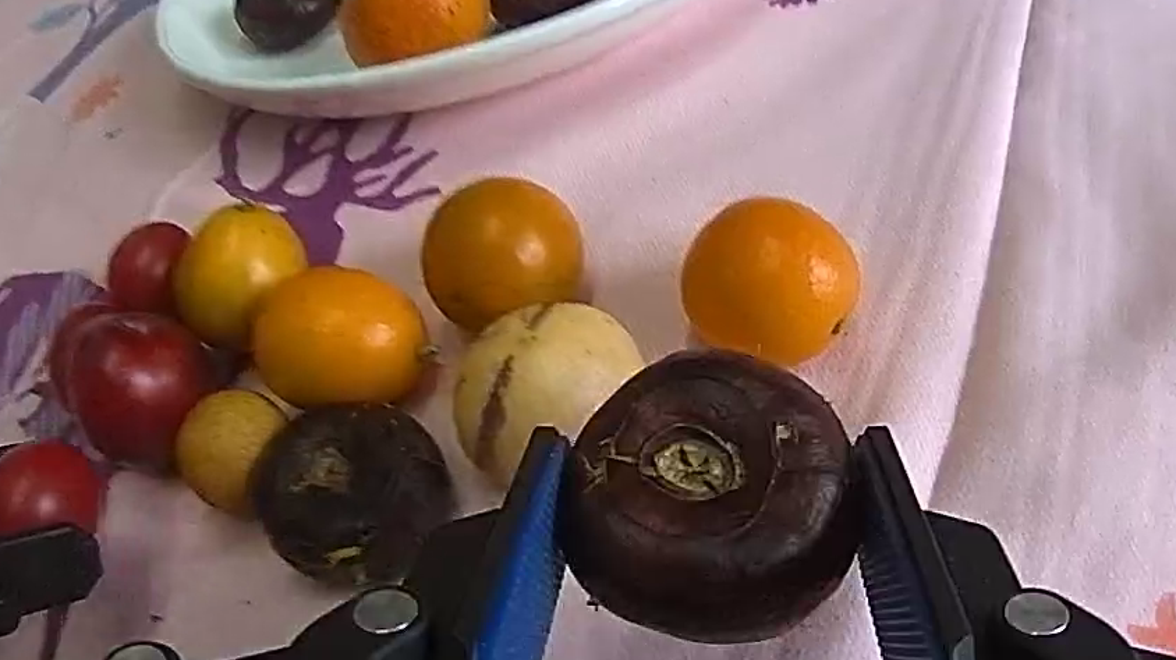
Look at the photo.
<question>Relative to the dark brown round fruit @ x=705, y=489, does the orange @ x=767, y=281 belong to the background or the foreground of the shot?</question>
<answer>the background</answer>
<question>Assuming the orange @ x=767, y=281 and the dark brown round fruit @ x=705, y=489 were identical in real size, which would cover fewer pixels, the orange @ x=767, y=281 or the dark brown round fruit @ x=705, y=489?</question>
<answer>the orange</answer>
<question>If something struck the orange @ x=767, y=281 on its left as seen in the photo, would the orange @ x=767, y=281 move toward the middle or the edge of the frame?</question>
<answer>the edge</answer>
